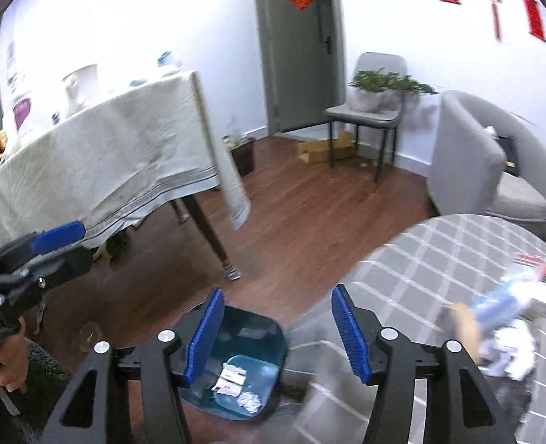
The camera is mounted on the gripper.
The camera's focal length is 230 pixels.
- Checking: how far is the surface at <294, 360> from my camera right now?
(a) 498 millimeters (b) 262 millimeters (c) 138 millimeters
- b
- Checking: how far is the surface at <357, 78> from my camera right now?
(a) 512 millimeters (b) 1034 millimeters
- b
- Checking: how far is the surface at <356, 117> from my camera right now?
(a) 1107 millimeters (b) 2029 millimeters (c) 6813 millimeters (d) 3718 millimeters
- a
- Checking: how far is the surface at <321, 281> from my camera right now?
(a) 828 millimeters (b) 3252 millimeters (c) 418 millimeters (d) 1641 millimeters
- a
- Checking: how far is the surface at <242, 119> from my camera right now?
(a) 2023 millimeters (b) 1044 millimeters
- a
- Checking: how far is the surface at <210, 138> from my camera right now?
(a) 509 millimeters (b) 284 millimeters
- a
